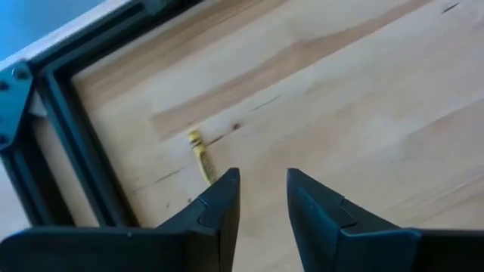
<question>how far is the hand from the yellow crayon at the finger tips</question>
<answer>10.9 centimetres</answer>
